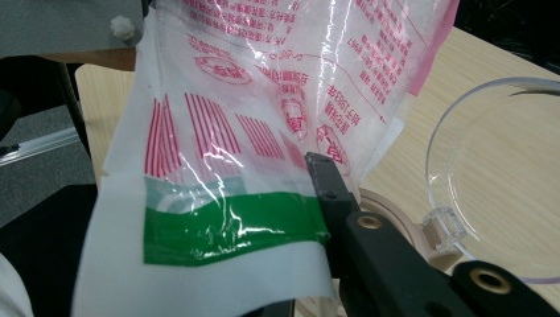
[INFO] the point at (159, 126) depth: 7.9 cm
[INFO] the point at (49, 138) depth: 123.6 cm
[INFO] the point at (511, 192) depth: 28.2 cm
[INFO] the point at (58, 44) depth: 7.1 cm
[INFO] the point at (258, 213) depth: 7.0 cm
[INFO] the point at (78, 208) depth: 39.5 cm
